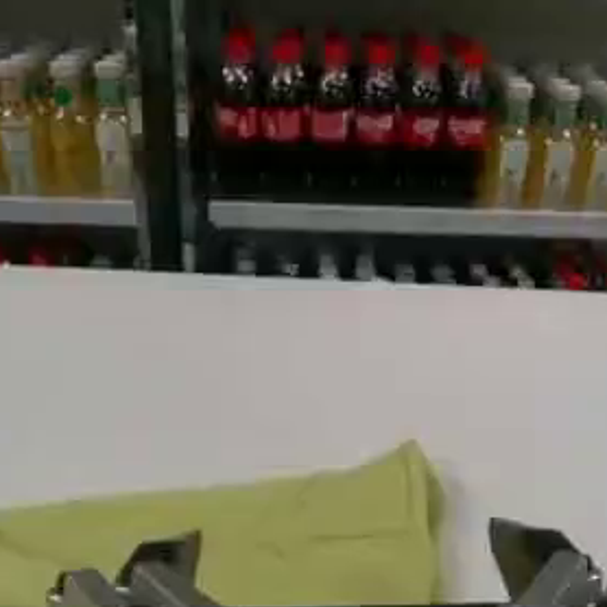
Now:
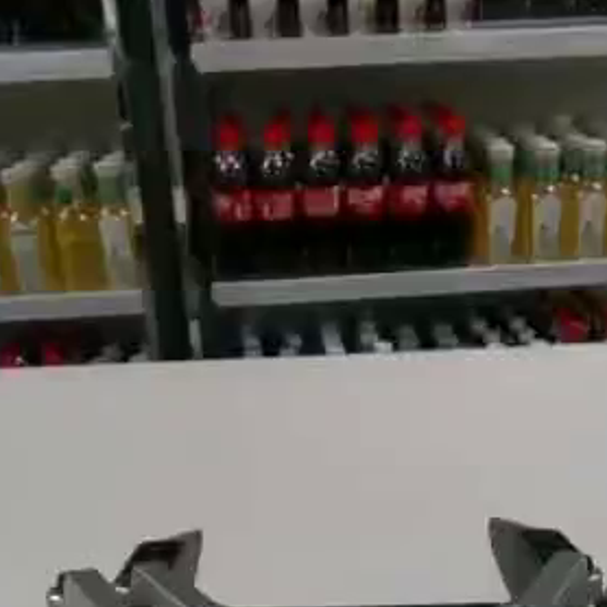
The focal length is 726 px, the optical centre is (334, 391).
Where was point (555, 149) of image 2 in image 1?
[575, 93]
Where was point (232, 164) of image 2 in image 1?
[240, 77]
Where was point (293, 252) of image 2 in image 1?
[296, 176]
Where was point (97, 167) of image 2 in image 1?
[97, 66]
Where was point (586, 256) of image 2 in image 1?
[594, 208]
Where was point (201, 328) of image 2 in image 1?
[196, 248]
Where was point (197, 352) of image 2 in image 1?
[190, 272]
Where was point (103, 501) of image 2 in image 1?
[77, 407]
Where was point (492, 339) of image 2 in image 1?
[491, 285]
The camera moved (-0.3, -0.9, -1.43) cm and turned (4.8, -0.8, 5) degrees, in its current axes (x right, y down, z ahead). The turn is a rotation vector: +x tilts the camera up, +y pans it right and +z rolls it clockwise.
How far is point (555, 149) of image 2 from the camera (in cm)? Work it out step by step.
Match in image 1: (575, 93)
Lens distortion: small
Without the rotation = (575, 93) rotated by (-4.8, 0.8, -5) degrees = (555, 141)
Parallax in y = 141 - 149 = -8 px, too small to triangulate
Estimated depth ~ 114.4 cm
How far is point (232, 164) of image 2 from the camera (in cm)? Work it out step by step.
Match in image 1: (240, 77)
Lens distortion: small
Without the rotation = (240, 77) rotated by (-4.8, 0.8, -5) degrees = (230, 156)
Parallax in y = 156 - 164 = -8 px, too small to triangulate
Estimated depth ~ 113.1 cm
